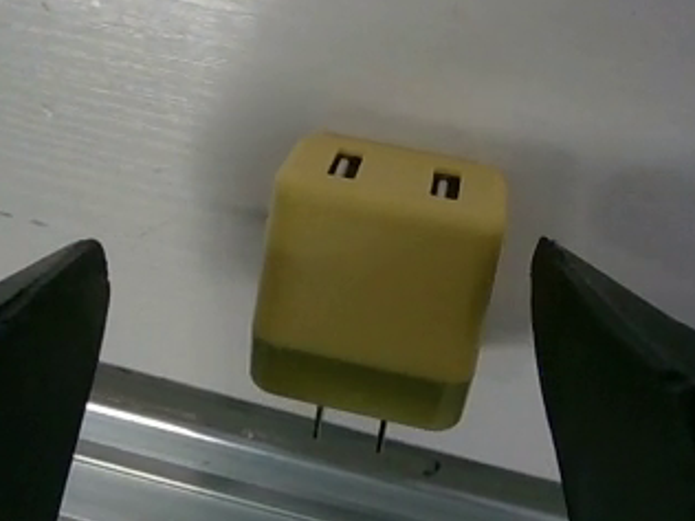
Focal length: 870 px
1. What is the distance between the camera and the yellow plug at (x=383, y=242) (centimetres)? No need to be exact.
The camera is 14 cm from the yellow plug at (x=383, y=242).
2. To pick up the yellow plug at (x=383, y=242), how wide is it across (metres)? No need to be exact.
Around 0.04 m across.
